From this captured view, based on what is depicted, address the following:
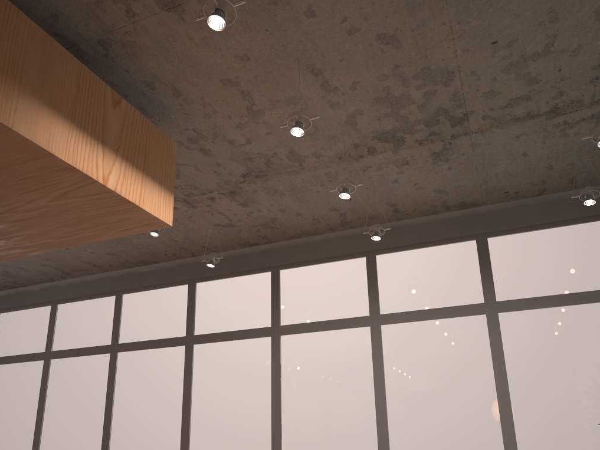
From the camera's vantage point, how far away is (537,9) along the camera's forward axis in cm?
273

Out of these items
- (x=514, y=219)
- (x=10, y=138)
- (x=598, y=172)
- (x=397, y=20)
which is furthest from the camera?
(x=514, y=219)

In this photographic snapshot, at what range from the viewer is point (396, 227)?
5063 mm

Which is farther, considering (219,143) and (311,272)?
(311,272)

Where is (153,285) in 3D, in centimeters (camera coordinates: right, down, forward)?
(-168, 70, 593)

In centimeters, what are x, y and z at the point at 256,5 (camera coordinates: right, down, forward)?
(-21, -107, 267)

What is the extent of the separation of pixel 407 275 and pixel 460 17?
2.57 metres

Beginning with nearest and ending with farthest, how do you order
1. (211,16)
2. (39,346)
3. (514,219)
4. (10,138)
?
(211,16), (10,138), (514,219), (39,346)

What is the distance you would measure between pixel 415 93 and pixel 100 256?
4012 mm

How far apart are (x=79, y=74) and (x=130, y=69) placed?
0.43 m

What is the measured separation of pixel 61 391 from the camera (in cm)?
591

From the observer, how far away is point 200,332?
5469mm

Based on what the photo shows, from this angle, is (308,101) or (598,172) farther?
(598,172)

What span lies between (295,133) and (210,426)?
342cm

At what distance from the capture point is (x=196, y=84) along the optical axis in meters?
3.19

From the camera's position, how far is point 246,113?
3462 millimetres

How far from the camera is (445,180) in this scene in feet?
14.3

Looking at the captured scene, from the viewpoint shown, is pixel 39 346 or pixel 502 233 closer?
pixel 502 233

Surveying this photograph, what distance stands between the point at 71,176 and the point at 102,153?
8.3 inches

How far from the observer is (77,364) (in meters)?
5.96

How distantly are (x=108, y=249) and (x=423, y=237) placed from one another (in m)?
3.31

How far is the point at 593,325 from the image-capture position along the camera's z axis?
4092 millimetres

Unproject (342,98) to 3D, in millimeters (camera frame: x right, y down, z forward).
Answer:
(265, -785, 3342)
